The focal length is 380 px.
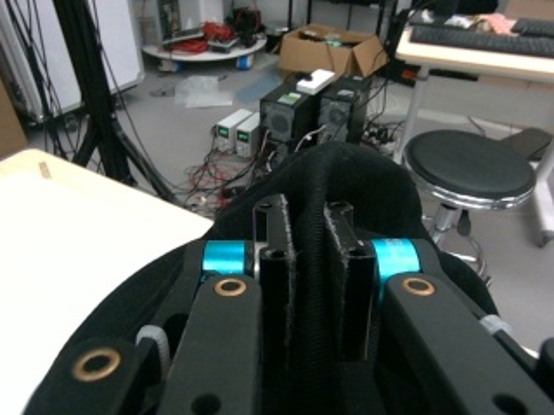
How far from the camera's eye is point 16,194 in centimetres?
57.3

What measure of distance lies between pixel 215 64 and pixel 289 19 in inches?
28.38

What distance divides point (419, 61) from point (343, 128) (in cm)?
52.7

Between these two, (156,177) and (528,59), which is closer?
(528,59)

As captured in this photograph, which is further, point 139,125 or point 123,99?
point 123,99

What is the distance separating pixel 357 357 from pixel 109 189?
59.4cm

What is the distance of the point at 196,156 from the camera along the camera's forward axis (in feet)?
6.17

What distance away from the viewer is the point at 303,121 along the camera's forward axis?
161.8cm

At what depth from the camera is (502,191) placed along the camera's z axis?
887 mm

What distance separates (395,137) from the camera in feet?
6.56

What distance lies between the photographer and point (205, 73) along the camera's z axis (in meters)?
2.74

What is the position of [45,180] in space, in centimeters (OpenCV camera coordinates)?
(-38.1, -4.4, 60.2)

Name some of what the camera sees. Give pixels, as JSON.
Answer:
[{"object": "black knit fabric", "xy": [310, 260]}]

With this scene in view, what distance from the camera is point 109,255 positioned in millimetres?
481

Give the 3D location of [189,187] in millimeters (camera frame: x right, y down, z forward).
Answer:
(-393, -89, 1672)

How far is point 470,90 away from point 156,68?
2.18 metres

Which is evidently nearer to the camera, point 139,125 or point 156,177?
point 156,177

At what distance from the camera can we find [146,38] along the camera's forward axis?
266.1 cm
